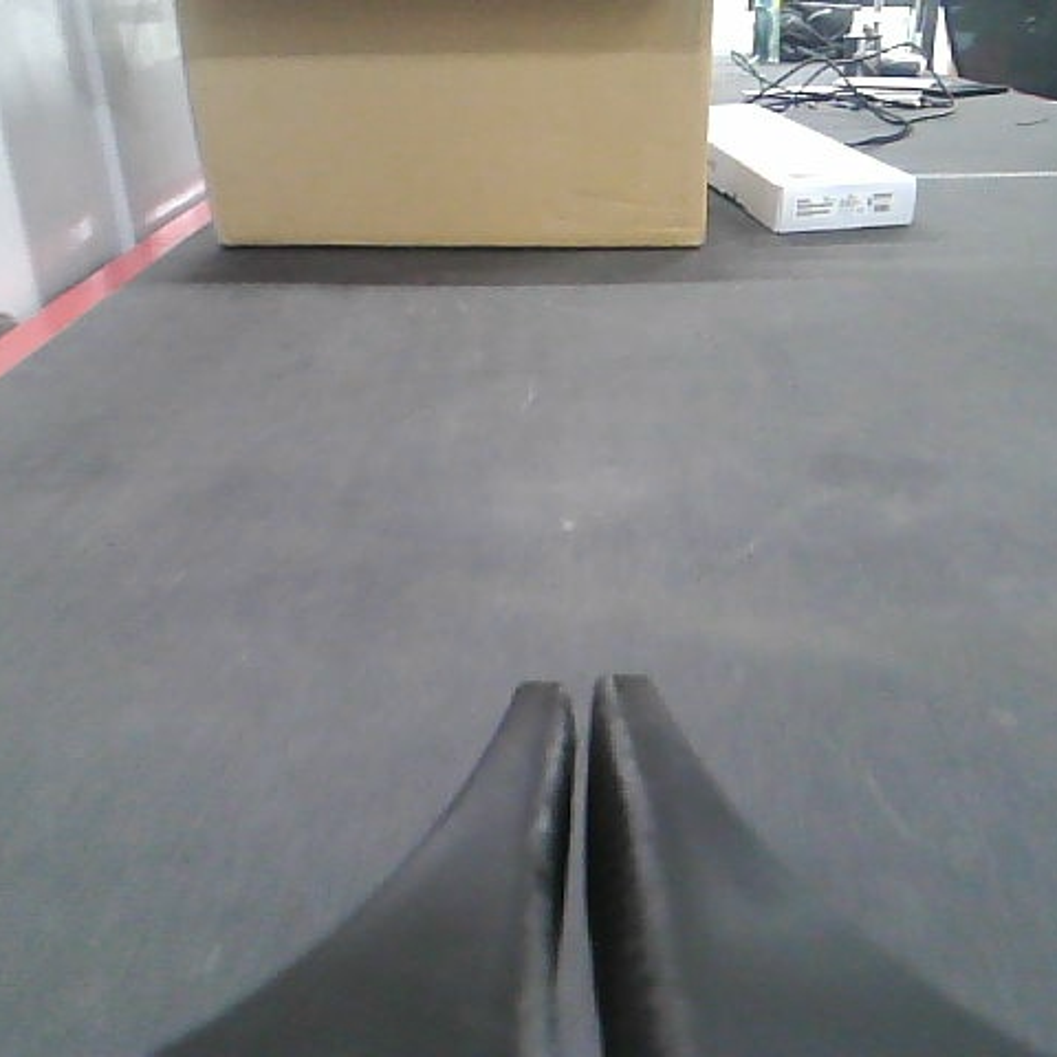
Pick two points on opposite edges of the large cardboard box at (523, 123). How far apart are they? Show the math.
Physical span ≈ 39.5 cm
Endpoints: (197, 123), (705, 123)
Span in pixels = 705 - 197 = 508 px
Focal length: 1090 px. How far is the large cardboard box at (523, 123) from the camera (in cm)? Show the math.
Depth = focal length * physical span / span in pixels = 1090 * 39.5 / 508 = 84.8 cm
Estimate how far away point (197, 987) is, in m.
0.260
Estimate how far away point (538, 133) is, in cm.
85.5
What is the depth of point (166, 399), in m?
0.632
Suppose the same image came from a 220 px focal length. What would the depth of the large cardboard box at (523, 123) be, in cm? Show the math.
Depth = focal length * physical span / span in pixels = 220 * 39.5 / 508 = 17.1 cm
